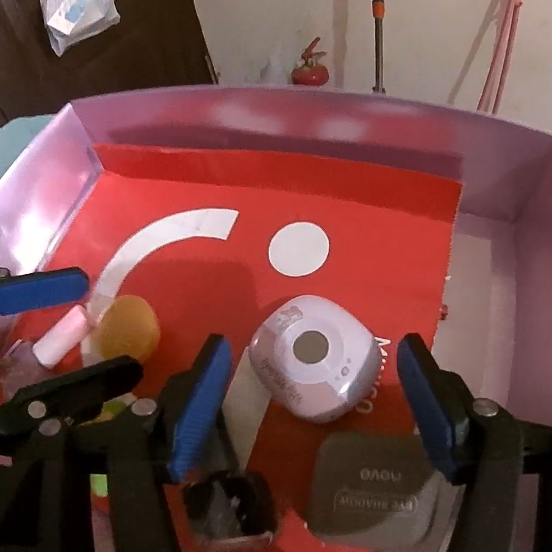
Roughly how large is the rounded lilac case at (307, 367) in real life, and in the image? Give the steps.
True span ≈ 4.5 cm
Edges: (277, 401), (354, 317)
Span in pixels = √((354 − 277)² + (401 − 317)²) = 114 px
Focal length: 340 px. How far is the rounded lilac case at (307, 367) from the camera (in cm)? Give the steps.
Distance from the camera = focal length × true span / span in pixels = 340 × 4.5 / 114 = 13.4 cm
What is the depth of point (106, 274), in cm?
18.7
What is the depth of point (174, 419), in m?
0.071
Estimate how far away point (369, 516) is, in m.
0.095
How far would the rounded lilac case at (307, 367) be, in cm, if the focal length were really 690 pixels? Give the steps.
Distance from the camera = focal length × true span / span in pixels = 690 × 4.5 / 114 = 27.2 cm
